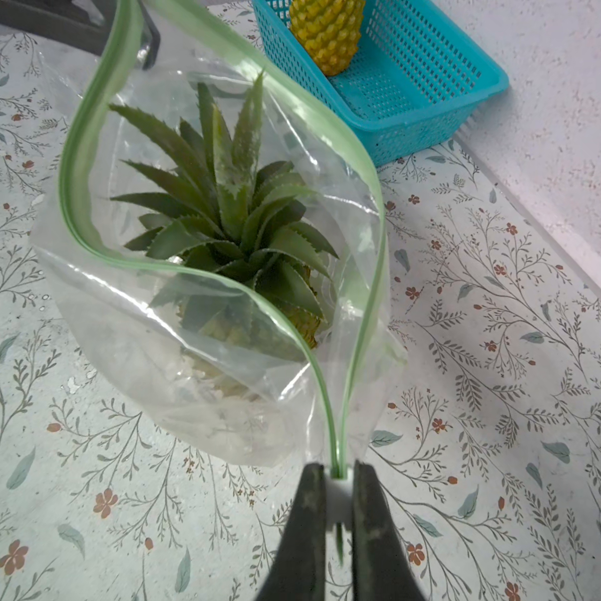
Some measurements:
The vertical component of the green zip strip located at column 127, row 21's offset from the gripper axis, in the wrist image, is 0.118 metres up.
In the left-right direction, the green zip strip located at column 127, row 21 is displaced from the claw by 0.083 metres to the left.
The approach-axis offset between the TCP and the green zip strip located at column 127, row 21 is 0.097 metres.
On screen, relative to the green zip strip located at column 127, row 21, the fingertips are lower.
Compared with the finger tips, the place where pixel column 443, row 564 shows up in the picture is lower.
